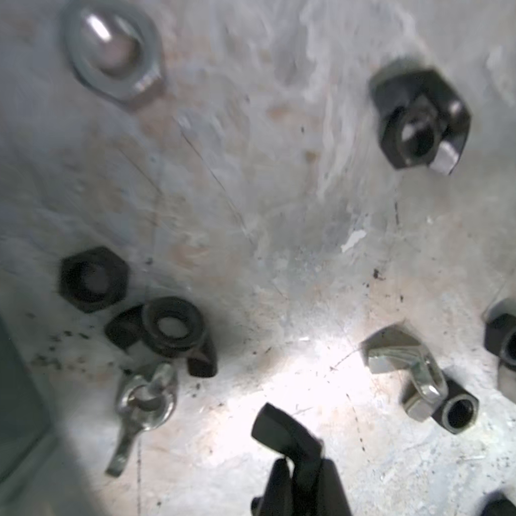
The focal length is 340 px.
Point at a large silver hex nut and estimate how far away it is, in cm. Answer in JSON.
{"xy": [113, 43], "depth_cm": 9.9}
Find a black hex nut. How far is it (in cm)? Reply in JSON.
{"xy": [93, 273], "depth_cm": 11.0}
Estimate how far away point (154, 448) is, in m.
0.130
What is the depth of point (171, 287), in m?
0.120
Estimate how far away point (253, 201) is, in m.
0.120
